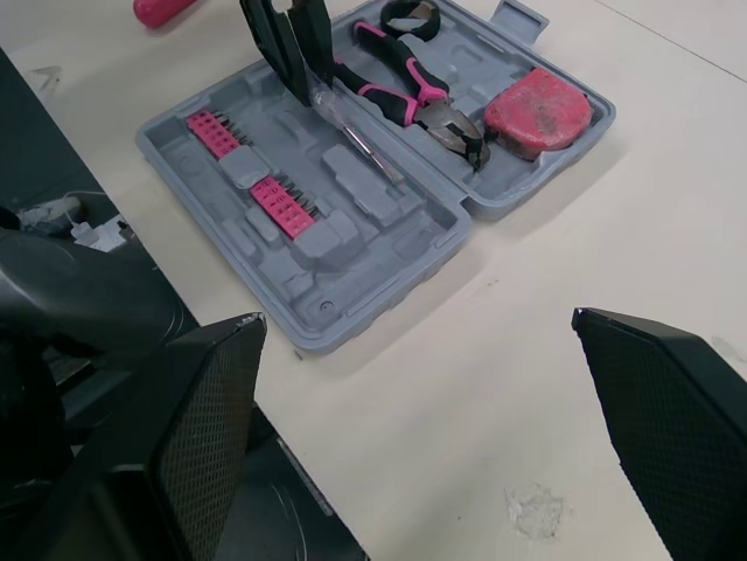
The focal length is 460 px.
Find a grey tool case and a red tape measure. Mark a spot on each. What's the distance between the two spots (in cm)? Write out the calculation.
Grey tool case: pixel (349, 306), depth ≈ 24.0 cm
Red tape measure: pixel (538, 110), depth ≈ 28.7 cm
Difference in the image plane ≈ 16.8 cm
Depth difference = 28.7 − 24.0 = 4.7 cm
Straight-line distance = √(difference in the image plane² + depth difference²) = √(16.8² + 4.7²) = 17.4 cm
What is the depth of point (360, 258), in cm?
25.3
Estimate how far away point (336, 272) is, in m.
0.250
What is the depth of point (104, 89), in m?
0.343
